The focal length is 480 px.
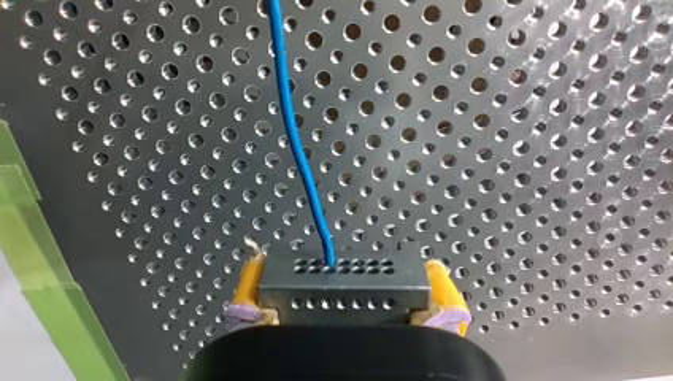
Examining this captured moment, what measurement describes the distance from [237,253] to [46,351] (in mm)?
184

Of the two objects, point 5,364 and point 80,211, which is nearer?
point 80,211

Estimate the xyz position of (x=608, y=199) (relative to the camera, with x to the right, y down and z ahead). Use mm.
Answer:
(159, -3, 283)

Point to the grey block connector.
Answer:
(342, 281)

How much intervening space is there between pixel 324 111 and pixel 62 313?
0.799 feet

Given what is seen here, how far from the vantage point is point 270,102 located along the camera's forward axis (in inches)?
10.39

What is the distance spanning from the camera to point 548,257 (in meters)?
0.304

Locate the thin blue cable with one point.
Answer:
(297,151)

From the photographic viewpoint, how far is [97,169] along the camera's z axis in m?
0.288

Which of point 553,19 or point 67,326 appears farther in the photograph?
point 67,326

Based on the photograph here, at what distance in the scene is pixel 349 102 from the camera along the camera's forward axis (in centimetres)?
26.2

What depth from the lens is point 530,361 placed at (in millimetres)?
346

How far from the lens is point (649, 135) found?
26.4 cm

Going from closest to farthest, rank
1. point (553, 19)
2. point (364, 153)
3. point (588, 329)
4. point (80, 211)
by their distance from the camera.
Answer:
point (553, 19) → point (364, 153) → point (80, 211) → point (588, 329)

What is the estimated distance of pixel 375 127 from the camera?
10.55 inches

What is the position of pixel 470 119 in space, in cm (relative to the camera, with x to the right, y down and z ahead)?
(7.3, -4.6, 26.4)

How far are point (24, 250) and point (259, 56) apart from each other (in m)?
0.211

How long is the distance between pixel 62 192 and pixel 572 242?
319mm

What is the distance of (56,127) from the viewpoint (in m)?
0.277
